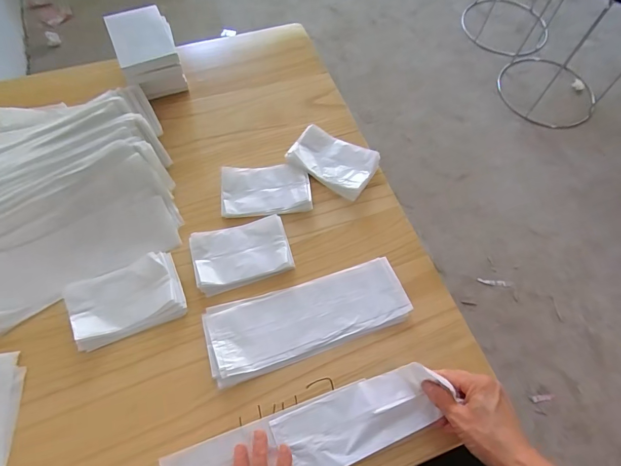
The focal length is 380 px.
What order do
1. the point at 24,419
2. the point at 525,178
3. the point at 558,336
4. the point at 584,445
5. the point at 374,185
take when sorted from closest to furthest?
the point at 24,419 → the point at 374,185 → the point at 584,445 → the point at 558,336 → the point at 525,178

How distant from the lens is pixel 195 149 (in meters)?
0.602

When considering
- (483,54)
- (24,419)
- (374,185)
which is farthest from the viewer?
(483,54)

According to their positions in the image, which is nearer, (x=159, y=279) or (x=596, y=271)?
(x=159, y=279)

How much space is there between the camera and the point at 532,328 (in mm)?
966

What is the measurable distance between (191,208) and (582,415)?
0.953 meters

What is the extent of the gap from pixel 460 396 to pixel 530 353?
65.2 cm

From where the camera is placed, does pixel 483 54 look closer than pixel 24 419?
No

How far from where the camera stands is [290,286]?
0.513m

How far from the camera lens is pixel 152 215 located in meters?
0.526

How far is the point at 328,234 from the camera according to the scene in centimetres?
55.1

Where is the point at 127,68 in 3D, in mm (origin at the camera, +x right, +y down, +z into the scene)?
(-270, -243, 566)

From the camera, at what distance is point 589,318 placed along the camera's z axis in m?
0.968

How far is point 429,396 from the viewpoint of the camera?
1.428 feet

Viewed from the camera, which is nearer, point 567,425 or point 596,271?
point 567,425

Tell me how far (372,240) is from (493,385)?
231 mm

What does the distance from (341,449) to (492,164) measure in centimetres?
100.4

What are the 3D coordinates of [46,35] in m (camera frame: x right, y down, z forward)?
(-0.866, -0.648, 1.256)

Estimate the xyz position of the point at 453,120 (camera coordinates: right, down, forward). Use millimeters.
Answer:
(497, -390, 1330)

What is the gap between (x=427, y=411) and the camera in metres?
0.436

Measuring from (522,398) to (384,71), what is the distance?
110.6 centimetres

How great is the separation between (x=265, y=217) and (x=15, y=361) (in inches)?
13.59

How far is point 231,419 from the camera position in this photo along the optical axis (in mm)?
439
